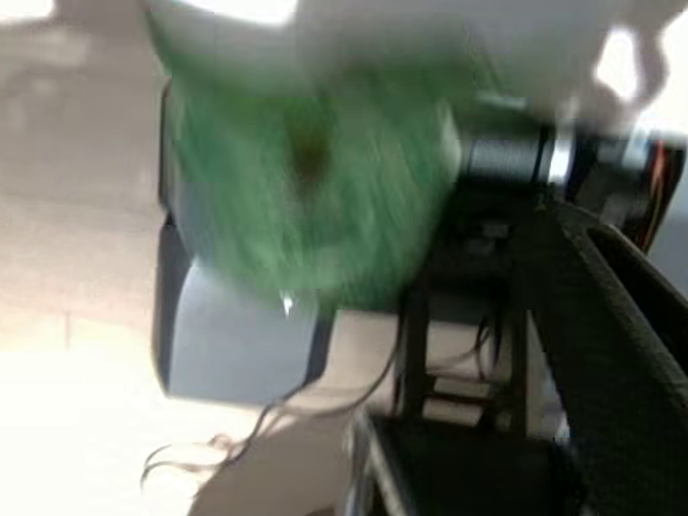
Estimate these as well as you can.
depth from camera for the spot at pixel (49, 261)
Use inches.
about 48.2 in
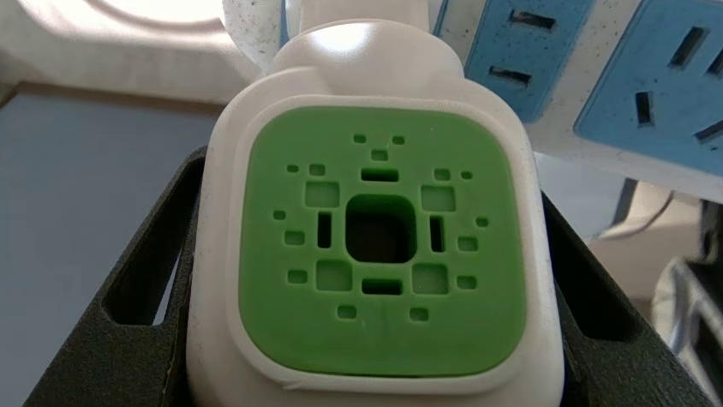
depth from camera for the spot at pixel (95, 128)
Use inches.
about 51.0 in
